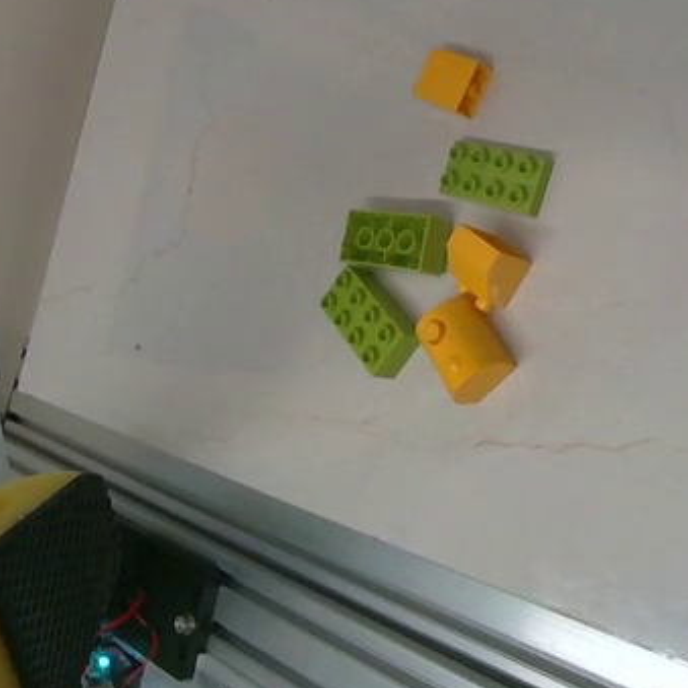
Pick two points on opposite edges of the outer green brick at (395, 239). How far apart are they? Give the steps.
Physical size ≈ 3.0 cm
Endpoints: (392, 266), (398, 214)
Size in pixels = √((398 - 392)² + (266 - 214)²) = 52 px
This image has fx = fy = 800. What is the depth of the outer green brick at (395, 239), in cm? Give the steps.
Distance from the camera = focal length · physical size / size in pixels = 800 · 3.0 / 52 = 46.2 cm
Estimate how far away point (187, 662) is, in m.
0.49
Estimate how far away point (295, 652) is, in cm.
45.9
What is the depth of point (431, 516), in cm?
41.9
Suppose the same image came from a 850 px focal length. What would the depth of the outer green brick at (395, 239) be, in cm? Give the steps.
Distance from the camera = focal length · physical size / size in pixels = 850 · 3.0 / 52 = 49.0 cm
